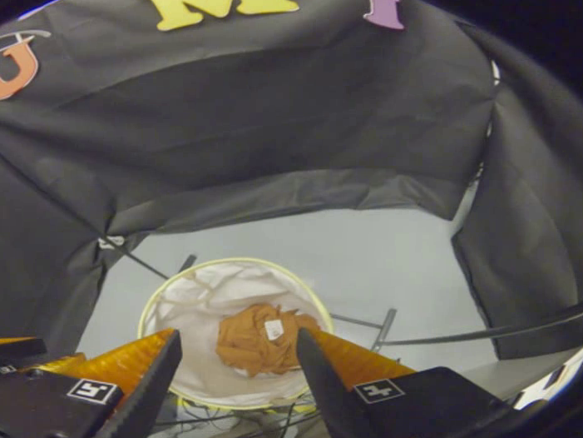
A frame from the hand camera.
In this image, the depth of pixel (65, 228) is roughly twenty-eight inches.
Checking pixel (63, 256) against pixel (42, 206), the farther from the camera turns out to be pixel (63, 256).
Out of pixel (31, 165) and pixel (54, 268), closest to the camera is pixel (31, 165).
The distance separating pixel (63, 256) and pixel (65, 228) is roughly six inches.
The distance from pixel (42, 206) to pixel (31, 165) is seven inches.
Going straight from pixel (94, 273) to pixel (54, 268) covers seven inches.
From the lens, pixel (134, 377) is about three inches away.
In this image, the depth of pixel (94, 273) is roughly thirty-three inches.
